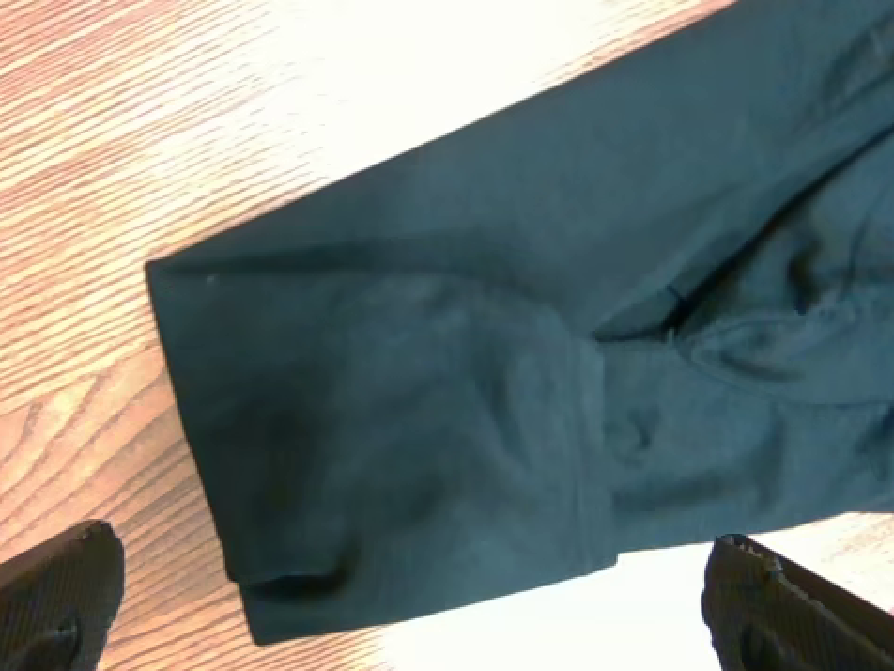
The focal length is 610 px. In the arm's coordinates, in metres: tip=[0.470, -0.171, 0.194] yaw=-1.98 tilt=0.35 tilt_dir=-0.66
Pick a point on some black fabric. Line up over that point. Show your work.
Black fabric: pixel (616, 331)
Going straight down, the gripper lands at: (378, 363)
Error right in the image ≈ 0.115 m
Error up in the image ≈ 0.015 m
Image right, in the arm's axes = (cos(yaw), sin(yaw)) = (cos(-1.98), sin(-1.98)) = (-0.398, -0.917)
Image up, in the arm's axes = (-sin(yaw), cos(yaw)) = (0.917, -0.398)
Move = error right × image right + error up × image up = 0.115 × (-0.398, -0.917) + 0.015 × (0.917, -0.398) = (-0.032, -0.111) m
Target = tip + move = (0.470, -0.171) + (-0.032, -0.111) = (0.438, -0.282) m
Length of the move = √((-0.032)² + (-0.111)²) = 0.116 m
Lined up before the move (within 0.02 m)? 0.116 ≥ 0.02, so no
